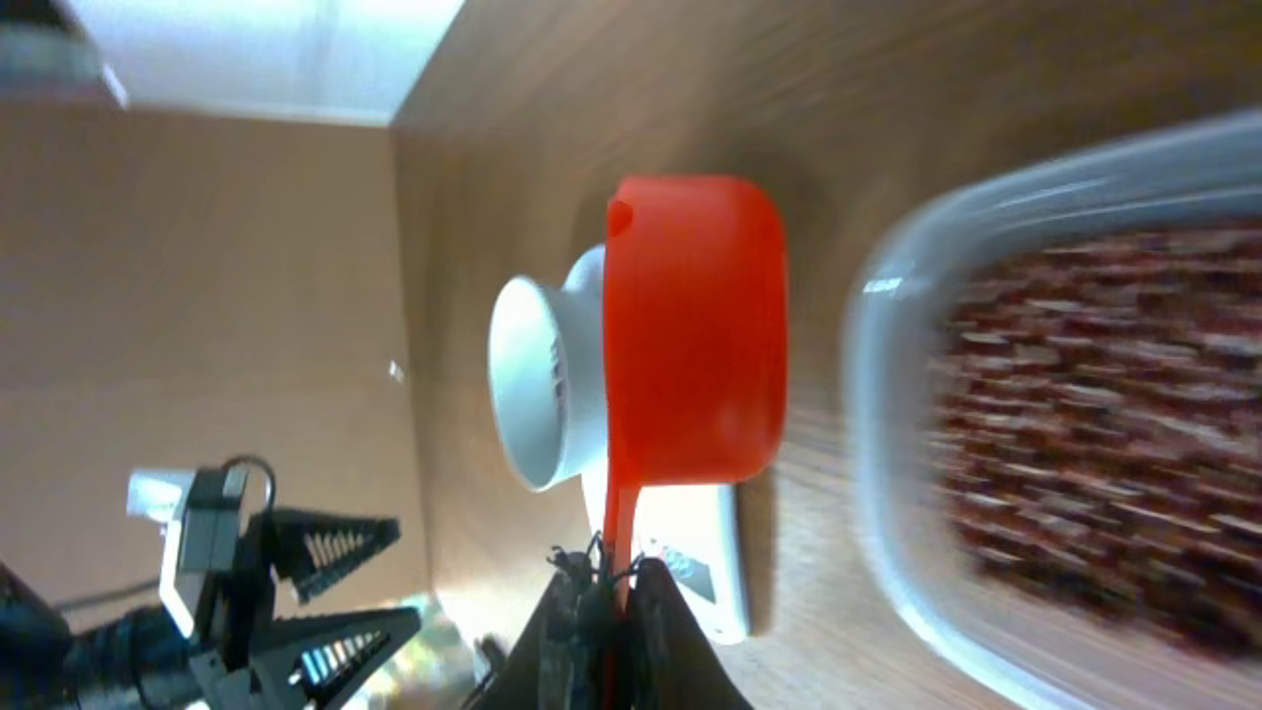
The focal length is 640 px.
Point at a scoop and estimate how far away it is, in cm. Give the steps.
Position in the image: (695, 249)
Edge pixels: (606, 373), (785, 373)
Size in the image = 785 - 606 = 179 px
True size: about 2.7 cm
Distance = focal length * true size / size in the image = 640 * 2.7 / 179 = 9.7 cm
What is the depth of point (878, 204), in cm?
24.9
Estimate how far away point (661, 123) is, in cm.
37.5
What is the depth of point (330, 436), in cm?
106.5
